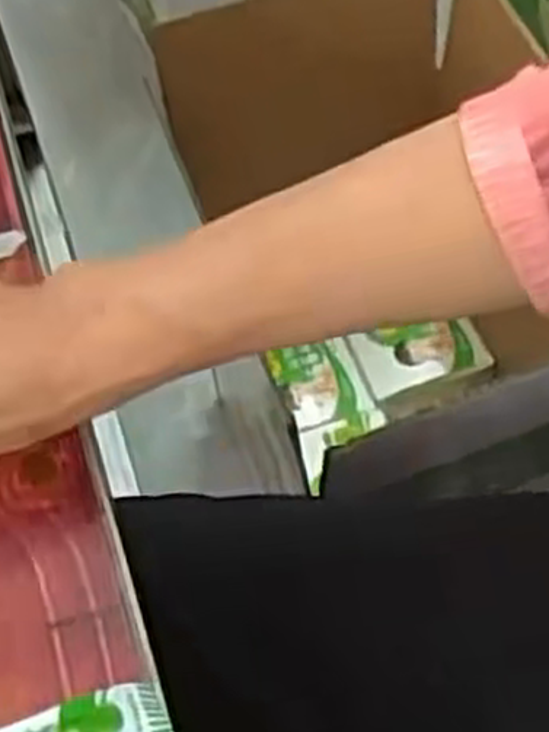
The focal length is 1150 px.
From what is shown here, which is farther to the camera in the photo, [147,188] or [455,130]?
[147,188]

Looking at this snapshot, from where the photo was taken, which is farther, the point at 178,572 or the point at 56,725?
the point at 178,572

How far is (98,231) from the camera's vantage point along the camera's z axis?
1.339 metres

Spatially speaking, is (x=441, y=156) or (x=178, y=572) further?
(x=178, y=572)

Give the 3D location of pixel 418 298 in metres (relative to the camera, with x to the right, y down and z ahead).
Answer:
(0.049, -0.023, 0.394)

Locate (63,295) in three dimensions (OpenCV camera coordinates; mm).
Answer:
(-74, -25, 405)

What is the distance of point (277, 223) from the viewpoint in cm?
39.9

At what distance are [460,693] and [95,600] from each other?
144mm

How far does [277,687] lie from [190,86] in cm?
47.6

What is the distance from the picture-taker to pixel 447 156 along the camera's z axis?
15.16 inches

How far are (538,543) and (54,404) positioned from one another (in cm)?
20.3

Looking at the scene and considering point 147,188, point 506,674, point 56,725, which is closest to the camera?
point 56,725

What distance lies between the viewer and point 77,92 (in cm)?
137.7

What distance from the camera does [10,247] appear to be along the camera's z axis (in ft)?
1.650

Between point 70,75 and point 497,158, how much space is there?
109.4 cm

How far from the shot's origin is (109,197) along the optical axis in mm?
1361

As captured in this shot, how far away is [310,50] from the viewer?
803 millimetres

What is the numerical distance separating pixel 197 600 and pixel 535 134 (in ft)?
0.718

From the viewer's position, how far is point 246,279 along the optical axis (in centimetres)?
39.5

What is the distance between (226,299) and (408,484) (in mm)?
337

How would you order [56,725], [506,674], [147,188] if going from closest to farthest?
[56,725] < [506,674] < [147,188]

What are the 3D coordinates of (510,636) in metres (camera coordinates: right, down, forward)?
(0.090, 0.103, 0.442)

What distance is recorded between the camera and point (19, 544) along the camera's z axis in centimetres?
42.8
